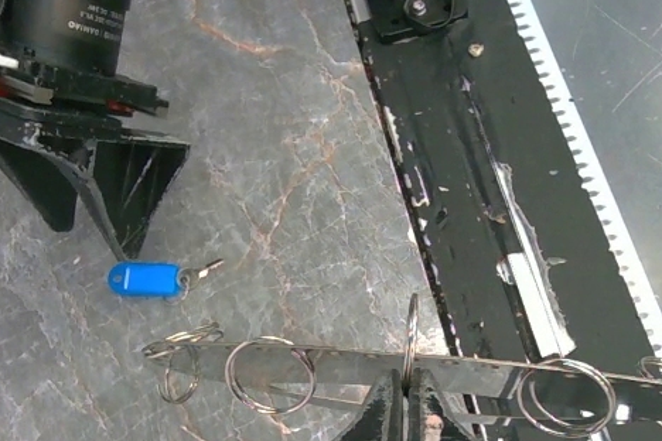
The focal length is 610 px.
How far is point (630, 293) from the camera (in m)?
0.381
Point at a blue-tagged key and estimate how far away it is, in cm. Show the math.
Pixel: (160, 280)
Edge pixels: (108, 279), (204, 278)
Apparent size = √((204 - 108)² + (279 - 278)²) = 96 px
Physical size ≈ 6.0 cm
Depth = focal length × physical size / apparent size = 610 × 6.0 / 96 = 38.1 cm
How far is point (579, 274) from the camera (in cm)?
38.6
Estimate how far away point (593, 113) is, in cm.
42.1
